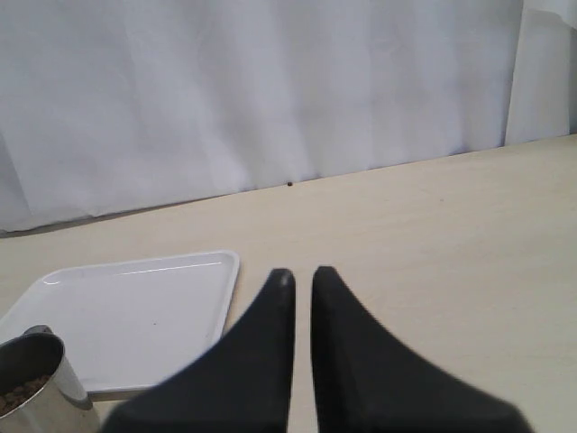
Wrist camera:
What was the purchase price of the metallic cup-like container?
The photo cannot show its price.
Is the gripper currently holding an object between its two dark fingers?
No, there is nothing held between the fingers.
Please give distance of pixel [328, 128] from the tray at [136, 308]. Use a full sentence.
Taking depth into account, pixel [328, 128] and the tray at [136, 308] are 0.36 metres apart.
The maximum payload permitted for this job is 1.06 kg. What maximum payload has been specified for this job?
The specified maximum payload is 1.06 kg.
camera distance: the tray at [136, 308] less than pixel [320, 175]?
yes
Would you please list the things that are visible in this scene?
In view are a white tray, a metallic cup-like container with dark brown contents, a light wood-like surface, a pale backdrop and two dark gripper fingers.
